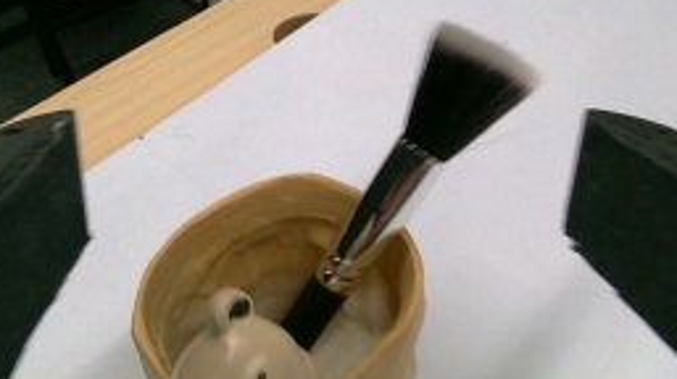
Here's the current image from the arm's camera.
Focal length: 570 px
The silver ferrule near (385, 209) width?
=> 1.2 cm
